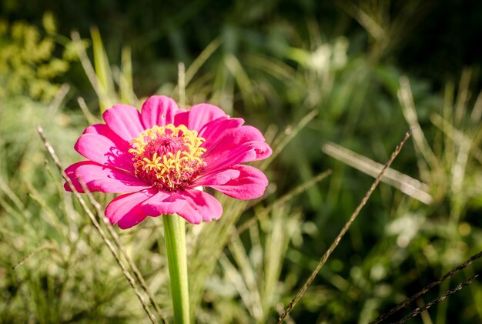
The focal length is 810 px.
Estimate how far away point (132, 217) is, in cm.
22.3
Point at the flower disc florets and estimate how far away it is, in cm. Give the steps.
Position in the image: (168, 156)
Edge pixels: (128, 151), (201, 157)
Size in the image = √((201 - 128)² + (157 - 151)²) = 73 px
True size ≈ 2.2 cm
Distance = focal length · true size / size in the image = 810 · 2.2 / 73 = 24.4 cm
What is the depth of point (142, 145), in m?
0.250
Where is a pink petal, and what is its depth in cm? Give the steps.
Position in the image: (102, 178)
Edge pixels: (65, 172), (149, 186)
Size in the image = √((149 - 65)² + (186 - 172)²) = 85 px
True size ≈ 2.5 cm
Distance = focal length · true size / size in the image = 810 · 2.5 / 85 = 23.8 cm
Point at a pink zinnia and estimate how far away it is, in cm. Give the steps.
Position in the image: (169, 160)
Edge pixels: (67, 168), (270, 154)
Size in the image = √((270 - 67)² + (168 - 154)²) = 203 px
True size ≈ 6.2 cm
Distance = focal length · true size / size in the image = 810 · 6.2 / 203 = 24.7 cm
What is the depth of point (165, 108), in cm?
26.5
